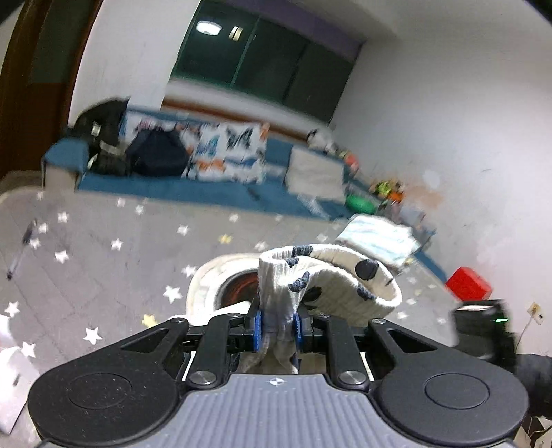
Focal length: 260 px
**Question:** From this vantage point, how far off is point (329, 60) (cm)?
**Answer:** 254.9 cm

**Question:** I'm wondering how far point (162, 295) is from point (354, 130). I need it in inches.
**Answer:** 116.9 in

